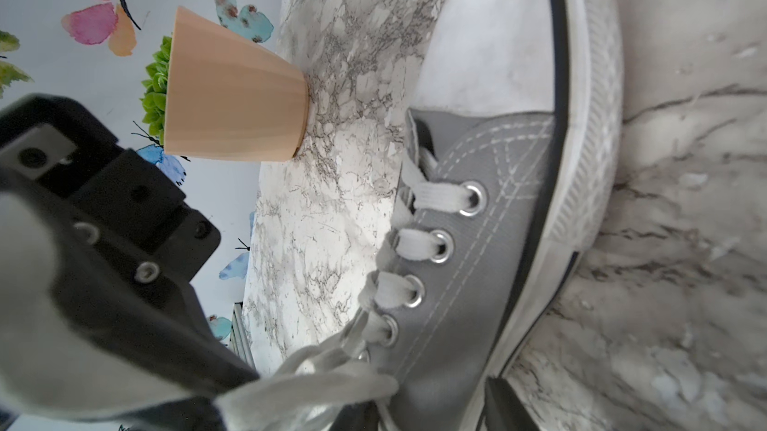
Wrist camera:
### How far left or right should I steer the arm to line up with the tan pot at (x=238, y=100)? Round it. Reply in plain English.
Measured left/right from the fingertips, the tan pot sits 0.18 m to the left.

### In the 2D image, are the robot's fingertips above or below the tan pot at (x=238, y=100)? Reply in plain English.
The robot's fingertips appear below the tan pot at (x=238, y=100) in the 2D image.

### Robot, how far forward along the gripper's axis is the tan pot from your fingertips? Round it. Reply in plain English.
Measured along the approach axis, the fingertips are short of the tan pot by 0.26 m.

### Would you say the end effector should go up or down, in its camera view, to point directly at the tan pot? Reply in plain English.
In the camera picture, the jaws need to travel toward the tan pot by going up.

